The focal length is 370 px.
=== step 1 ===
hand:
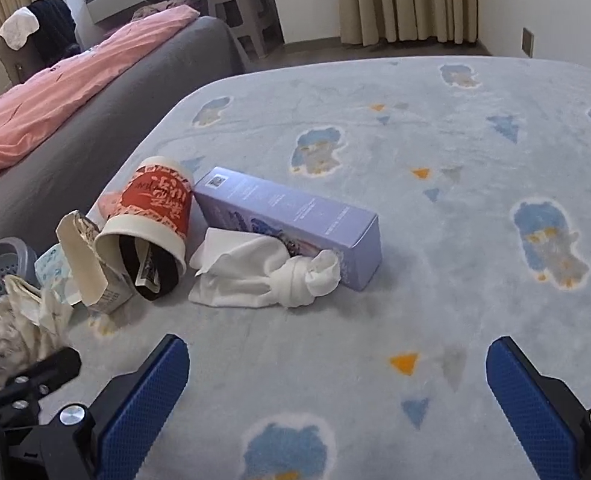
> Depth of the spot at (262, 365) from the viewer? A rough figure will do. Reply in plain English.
Somewhere near 9in.
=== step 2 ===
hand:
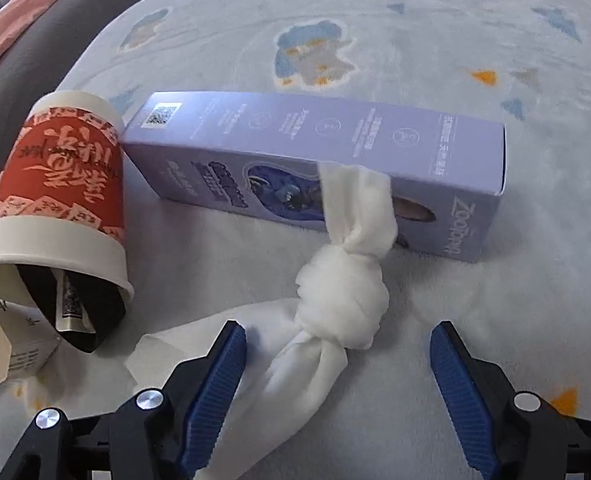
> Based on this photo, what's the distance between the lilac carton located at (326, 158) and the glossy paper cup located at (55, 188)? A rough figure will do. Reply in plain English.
roughly 4in
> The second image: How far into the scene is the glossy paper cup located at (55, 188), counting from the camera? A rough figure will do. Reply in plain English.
Looks like 4in.
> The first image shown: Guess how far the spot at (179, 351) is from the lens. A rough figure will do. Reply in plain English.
Somewhere near 4in.
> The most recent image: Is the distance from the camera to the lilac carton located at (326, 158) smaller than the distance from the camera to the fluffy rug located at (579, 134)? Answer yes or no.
yes
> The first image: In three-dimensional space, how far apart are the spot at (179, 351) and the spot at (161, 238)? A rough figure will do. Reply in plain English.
~6in
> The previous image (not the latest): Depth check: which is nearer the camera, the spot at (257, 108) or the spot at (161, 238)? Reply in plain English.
The spot at (161, 238) is closer.
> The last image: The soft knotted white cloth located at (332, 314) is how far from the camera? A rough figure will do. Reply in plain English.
I'd estimate 4in.
